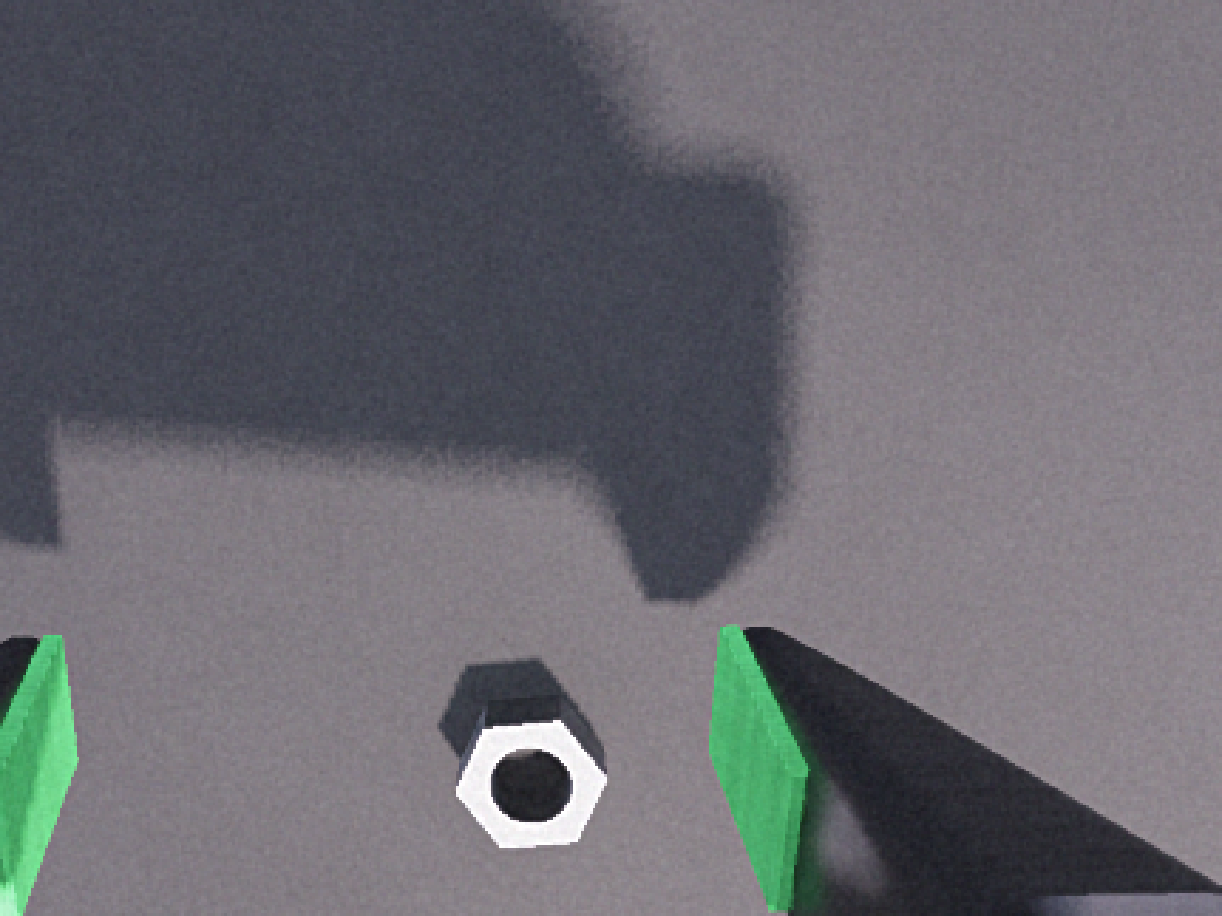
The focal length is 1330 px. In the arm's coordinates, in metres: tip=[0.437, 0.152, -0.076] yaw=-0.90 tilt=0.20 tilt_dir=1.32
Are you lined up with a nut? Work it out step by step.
Nut: pixel (514, 803)
Spot straight below the gripper: (415, 615)
Error right in the picture ≈ 0.013 m
Error up in the picture ≈ -0.023 m
Picture right, in the arm's axes = (cos(yaw), sin(yaw)) = (cos(-0.90), sin(-0.90)) = (0.622, -0.783)
Picture up, in the arm's axes = (-sin(yaw), cos(yaw)) = (0.783, 0.622)
Move = error right × picture right + error up × picture up = 0.013 × (0.622, -0.783) + (-0.023) × (0.783, 0.622) = (-0.010, -0.024) m
Goal = tip + move = (0.437, 0.152) + (-0.010, -0.024) = (0.427, 0.128) m
Distance to move = √((-0.010)² + (-0.024)²) = 0.026 m
Lined up (within 0.02 m)? 0.026 ≥ 0.02, so no
